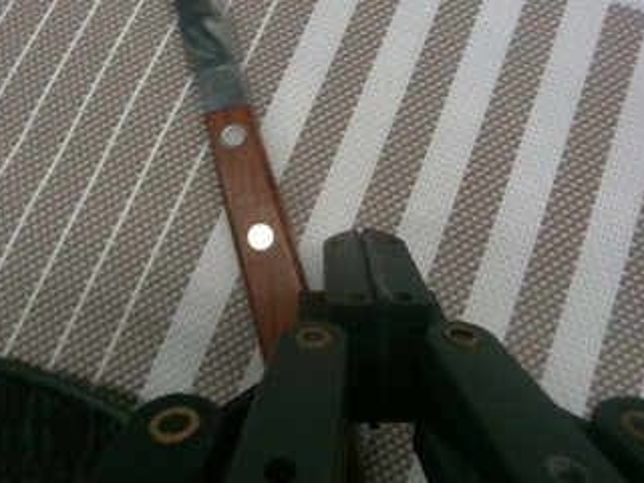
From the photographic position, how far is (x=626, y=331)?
108 millimetres

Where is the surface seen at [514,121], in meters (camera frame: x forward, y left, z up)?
(0.119, -0.052, 0.033)

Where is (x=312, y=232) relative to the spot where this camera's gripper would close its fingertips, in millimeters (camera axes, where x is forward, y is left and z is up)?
(2, 10, 9)

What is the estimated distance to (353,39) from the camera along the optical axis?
0.126 m

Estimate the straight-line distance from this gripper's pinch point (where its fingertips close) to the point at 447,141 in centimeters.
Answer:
4.3

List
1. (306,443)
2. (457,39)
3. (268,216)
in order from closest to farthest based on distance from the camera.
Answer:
(306,443) → (268,216) → (457,39)

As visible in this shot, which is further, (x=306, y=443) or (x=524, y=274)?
(x=524, y=274)

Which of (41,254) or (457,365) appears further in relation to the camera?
(41,254)

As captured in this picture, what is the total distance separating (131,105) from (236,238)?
0.054m

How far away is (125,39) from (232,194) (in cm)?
6.3

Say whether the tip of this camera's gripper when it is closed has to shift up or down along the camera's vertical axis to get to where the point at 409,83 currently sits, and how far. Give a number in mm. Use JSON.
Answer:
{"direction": "up", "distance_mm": 51}

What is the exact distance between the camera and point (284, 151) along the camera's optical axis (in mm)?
119

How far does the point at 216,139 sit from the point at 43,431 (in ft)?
0.246

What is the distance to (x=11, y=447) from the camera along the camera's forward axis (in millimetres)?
89

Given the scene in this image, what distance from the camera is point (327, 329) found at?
2.77 inches

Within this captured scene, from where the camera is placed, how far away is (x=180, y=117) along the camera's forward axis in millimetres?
122

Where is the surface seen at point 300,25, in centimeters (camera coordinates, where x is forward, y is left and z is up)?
(12.7, 0.6, 6.3)

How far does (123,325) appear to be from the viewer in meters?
0.111

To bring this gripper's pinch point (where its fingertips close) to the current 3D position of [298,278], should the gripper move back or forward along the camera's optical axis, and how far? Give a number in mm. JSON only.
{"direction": "back", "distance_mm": 23}

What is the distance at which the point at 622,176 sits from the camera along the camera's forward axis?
11.5 centimetres

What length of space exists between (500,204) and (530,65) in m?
0.042

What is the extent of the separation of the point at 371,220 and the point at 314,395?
6.5cm

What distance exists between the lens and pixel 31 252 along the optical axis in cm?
11.6

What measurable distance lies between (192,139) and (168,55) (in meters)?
0.028

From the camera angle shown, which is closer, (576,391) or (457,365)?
(457,365)

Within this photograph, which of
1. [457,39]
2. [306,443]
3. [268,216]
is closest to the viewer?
[306,443]

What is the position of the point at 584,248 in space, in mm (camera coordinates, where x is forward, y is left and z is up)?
(112, -67, -2)
